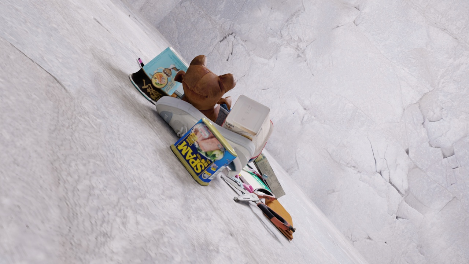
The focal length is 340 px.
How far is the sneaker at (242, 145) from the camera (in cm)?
72.9
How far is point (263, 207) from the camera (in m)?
0.807
